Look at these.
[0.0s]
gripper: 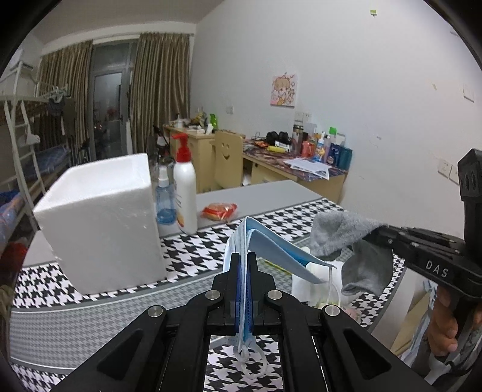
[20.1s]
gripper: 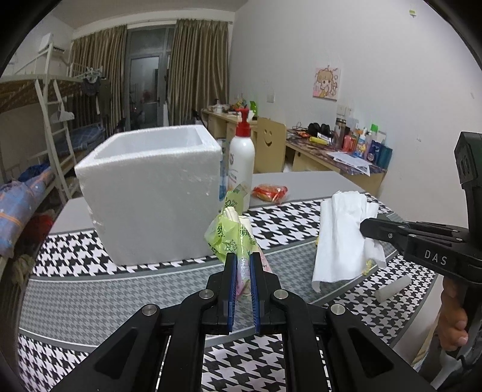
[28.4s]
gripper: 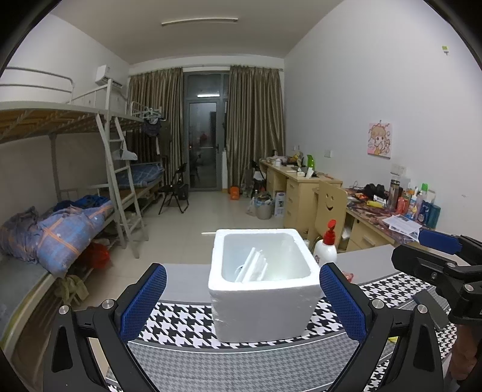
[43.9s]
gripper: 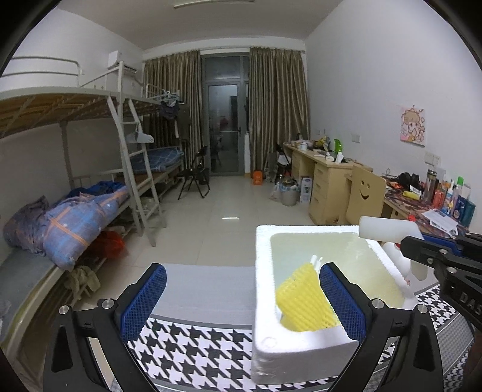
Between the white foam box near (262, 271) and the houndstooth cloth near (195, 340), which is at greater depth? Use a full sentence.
Between the white foam box near (262, 271) and the houndstooth cloth near (195, 340), the greater distance from the camera belongs to the houndstooth cloth.
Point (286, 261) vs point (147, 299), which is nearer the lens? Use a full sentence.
Of point (147, 299) and point (286, 261), the one nearer the lens is point (147, 299).
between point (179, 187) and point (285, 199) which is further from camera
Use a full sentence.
In terms of distance to the camera, between point (179, 187) and point (285, 199) the larger belongs to point (179, 187).
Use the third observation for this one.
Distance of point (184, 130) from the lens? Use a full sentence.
The camera sees point (184, 130) at a depth of 345.6 cm.
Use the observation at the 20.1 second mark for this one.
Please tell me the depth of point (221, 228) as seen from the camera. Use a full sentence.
Looking through the camera, point (221, 228) is about 13.2 cm away.
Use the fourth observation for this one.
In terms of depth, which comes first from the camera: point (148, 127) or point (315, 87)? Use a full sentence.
Of point (148, 127) and point (315, 87), the lower depth value goes to point (315, 87).
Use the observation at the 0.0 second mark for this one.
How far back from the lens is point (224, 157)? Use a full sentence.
Judging by eye, point (224, 157) is 126.4 cm from the camera.
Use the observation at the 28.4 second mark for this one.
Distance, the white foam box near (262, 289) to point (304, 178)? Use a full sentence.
Measured point to point, the white foam box near (262, 289) and point (304, 178) are 178.7 cm apart.
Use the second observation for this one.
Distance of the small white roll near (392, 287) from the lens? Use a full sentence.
Seen from the camera, the small white roll near (392, 287) lies at a depth of 21.0 cm.
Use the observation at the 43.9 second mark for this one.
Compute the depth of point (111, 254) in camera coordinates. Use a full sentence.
In camera coordinates, point (111, 254) has a depth of 131.1 cm.
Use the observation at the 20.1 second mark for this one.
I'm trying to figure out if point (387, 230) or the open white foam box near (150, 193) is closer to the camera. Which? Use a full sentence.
For point (387, 230) versus the open white foam box near (150, 193), closer to the camera is point (387, 230).
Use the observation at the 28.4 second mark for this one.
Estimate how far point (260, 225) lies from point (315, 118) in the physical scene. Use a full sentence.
Point (260, 225) lies at a distance from point (315, 118) of about 175.2 cm.
